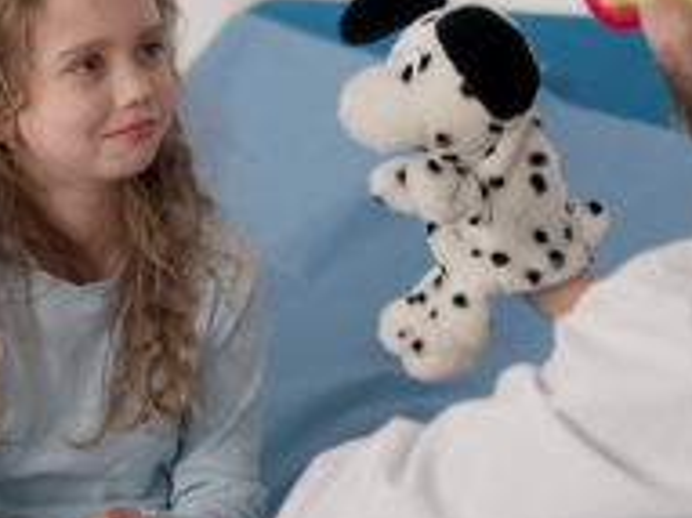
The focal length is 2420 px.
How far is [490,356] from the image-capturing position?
7.36ft

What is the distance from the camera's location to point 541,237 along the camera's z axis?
1.42 meters

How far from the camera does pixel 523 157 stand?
141cm

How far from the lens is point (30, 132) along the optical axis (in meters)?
1.91

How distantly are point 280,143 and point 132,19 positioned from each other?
0.65m

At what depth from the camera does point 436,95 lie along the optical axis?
1.40 metres

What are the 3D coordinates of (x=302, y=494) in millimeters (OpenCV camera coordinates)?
(-22, 119, 1238)

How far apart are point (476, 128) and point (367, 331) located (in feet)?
3.04

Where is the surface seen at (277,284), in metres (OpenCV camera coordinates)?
(-0.07, 0.02, 2.40)

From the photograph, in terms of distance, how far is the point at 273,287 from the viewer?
7.85 ft

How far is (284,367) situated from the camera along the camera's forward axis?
2.31 metres

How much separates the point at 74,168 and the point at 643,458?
34.4 inches

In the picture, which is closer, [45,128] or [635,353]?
[635,353]

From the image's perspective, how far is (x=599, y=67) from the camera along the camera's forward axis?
2.45m

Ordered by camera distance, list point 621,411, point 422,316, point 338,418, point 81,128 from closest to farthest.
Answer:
1. point 621,411
2. point 422,316
3. point 81,128
4. point 338,418

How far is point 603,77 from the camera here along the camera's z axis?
96.0 inches

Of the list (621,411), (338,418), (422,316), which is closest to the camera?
(621,411)

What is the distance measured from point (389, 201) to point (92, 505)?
22.6 inches

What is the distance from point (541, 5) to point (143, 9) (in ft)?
3.13

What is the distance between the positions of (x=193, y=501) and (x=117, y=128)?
0.97ft

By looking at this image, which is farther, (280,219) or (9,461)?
(280,219)

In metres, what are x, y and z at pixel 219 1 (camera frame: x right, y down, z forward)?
(-0.16, -0.33, 3.09)
